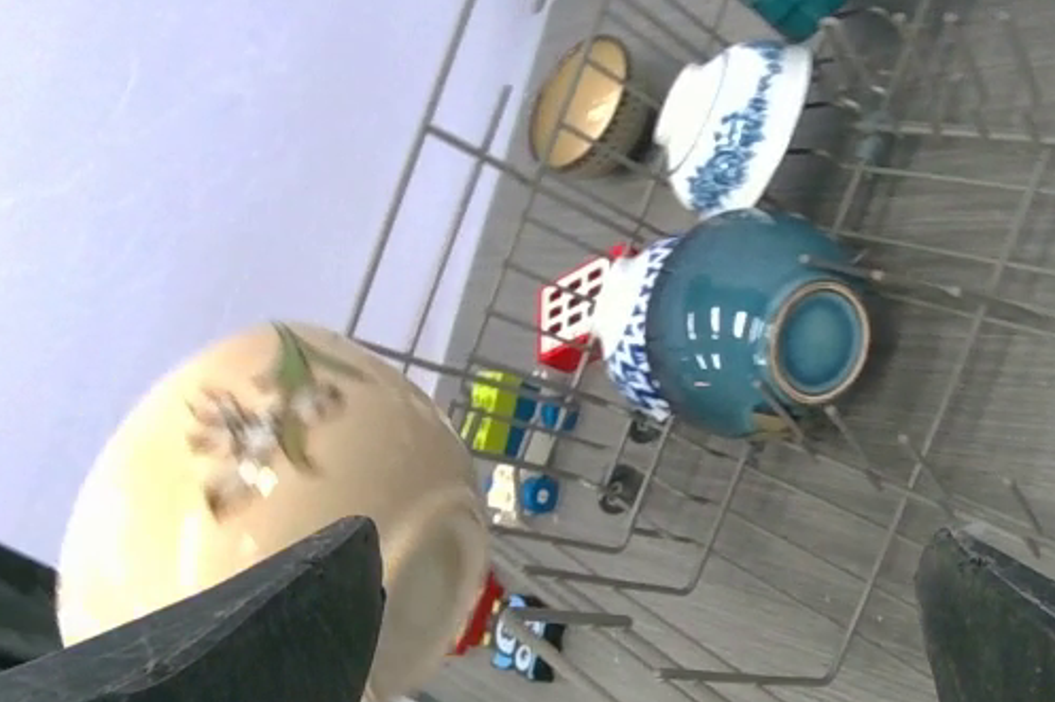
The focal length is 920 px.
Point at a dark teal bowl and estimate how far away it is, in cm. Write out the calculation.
Pixel: (754, 308)
Edge pixels: (757, 211), (757, 435)
Apparent span = 435 - 211 = 224 px
Real span ≈ 11.2 cm
Distance = focal length * real span / apparent span = 920 * 11.2 / 224 = 46.0 cm
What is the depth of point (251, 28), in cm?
78.1
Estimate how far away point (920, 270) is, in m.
0.523
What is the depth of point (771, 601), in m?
0.538
